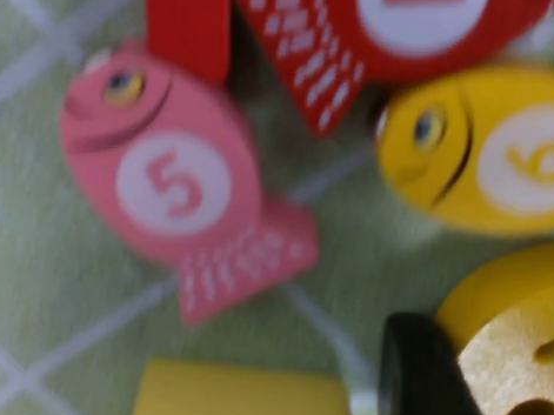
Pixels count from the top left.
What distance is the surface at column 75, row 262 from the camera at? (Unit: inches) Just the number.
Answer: 4
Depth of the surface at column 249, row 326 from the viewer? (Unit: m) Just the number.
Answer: 0.12
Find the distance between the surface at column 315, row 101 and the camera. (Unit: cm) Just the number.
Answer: 9
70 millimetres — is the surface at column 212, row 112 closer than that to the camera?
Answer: no
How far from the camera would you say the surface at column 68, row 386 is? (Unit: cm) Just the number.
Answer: 12
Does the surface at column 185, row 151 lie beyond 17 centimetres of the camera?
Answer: no
